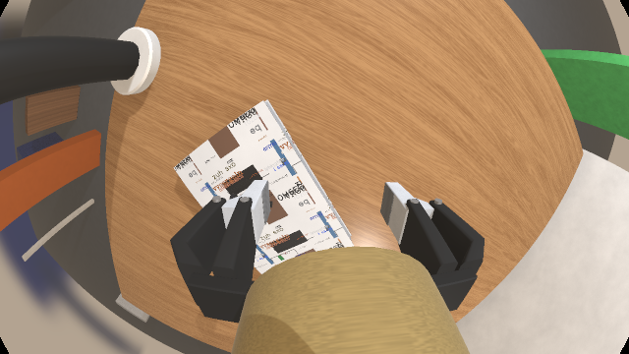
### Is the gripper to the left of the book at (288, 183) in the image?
no

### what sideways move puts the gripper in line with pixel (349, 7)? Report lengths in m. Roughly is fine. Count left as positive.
-0.03

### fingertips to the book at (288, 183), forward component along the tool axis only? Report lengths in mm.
93

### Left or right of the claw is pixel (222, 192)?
left

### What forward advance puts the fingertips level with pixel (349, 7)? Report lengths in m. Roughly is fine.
0.11

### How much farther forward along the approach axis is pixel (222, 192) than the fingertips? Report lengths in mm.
93

